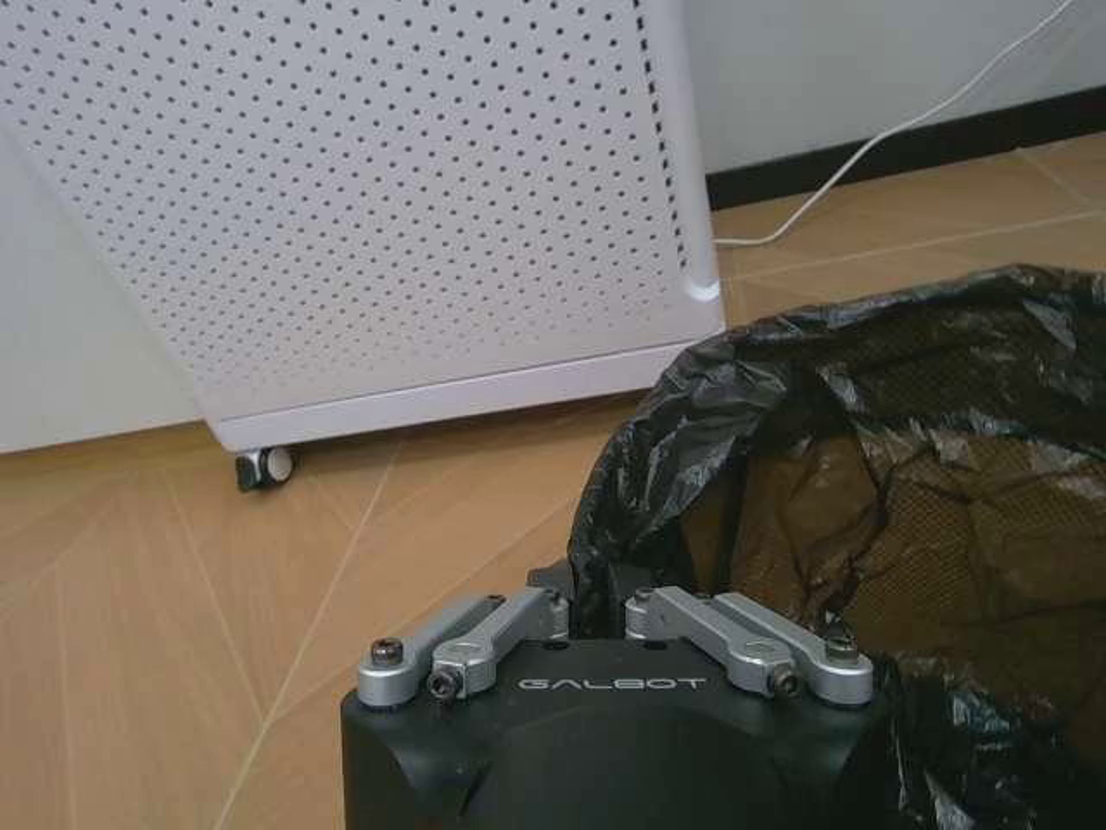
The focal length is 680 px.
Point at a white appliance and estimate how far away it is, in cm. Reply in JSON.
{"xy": [377, 215], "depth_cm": 55.9}
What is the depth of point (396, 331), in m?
0.630
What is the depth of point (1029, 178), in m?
0.869
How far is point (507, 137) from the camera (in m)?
0.508
